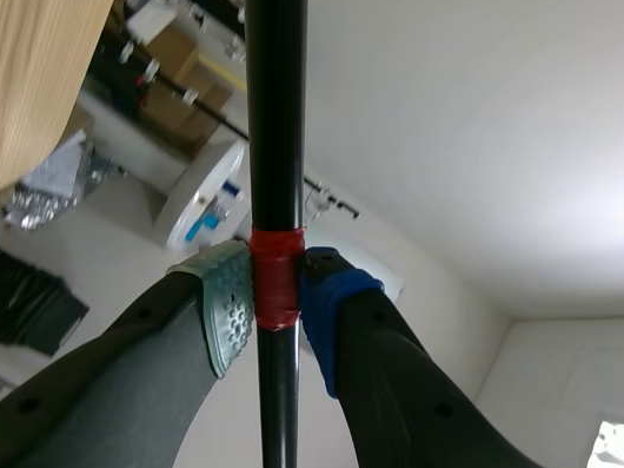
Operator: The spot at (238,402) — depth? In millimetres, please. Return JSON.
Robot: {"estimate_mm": 2267}
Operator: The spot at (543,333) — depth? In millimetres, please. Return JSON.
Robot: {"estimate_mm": 2427}
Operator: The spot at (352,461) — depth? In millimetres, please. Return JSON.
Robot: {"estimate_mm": 2373}
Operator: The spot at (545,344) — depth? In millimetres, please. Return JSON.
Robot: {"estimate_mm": 2362}
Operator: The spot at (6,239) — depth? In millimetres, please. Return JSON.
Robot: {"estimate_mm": 2033}
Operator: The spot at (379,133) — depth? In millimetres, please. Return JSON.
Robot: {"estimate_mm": 1911}
